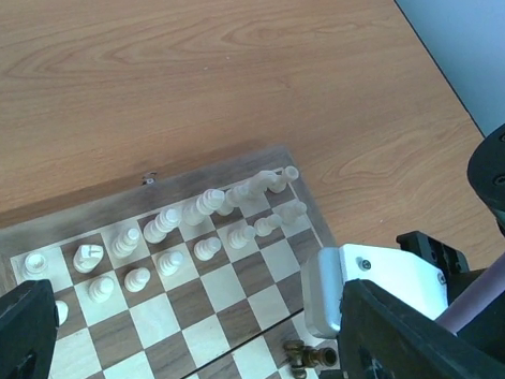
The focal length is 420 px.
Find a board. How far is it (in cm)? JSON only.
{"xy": [124, 348], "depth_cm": 28.9}
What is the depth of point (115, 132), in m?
0.385
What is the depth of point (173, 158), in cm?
39.6
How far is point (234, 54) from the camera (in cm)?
48.3
